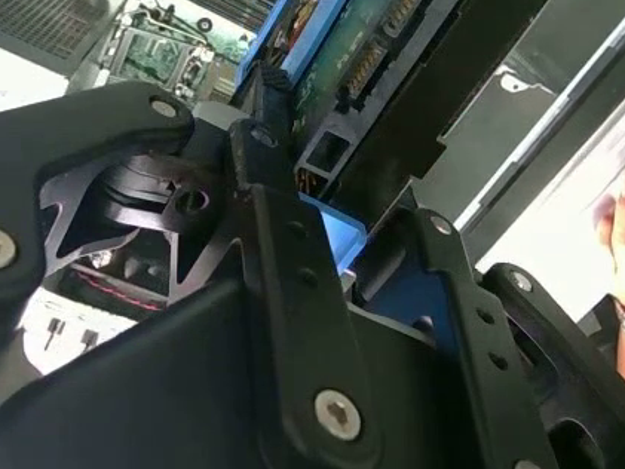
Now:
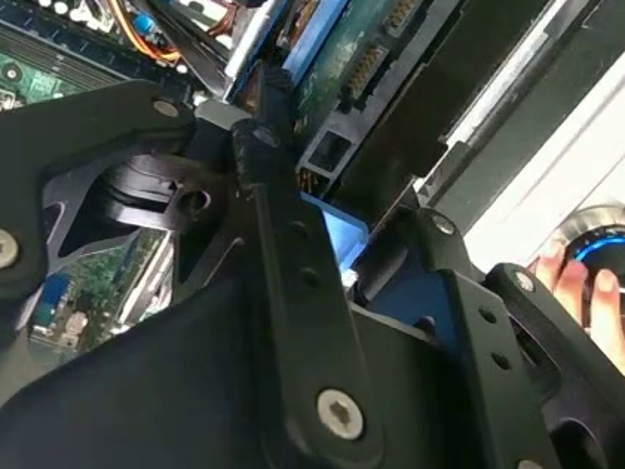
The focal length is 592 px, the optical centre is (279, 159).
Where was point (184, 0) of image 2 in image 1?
out of view
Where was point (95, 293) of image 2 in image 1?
hidden
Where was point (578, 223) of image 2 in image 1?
out of view
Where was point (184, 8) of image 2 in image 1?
out of view
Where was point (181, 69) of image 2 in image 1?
hidden
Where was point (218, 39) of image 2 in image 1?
out of view
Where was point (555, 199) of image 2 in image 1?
out of view
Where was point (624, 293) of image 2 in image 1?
out of view
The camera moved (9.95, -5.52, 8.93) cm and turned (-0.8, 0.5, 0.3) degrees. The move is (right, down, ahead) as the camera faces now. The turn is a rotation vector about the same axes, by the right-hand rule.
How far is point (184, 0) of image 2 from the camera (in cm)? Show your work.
Same point in image 1: out of view, so can't triangulate
Estimated depth ≈ 28.9 cm
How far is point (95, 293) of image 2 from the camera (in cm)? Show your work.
Same point in image 1: hidden, so can't triangulate
Estimated depth ≈ 44.0 cm
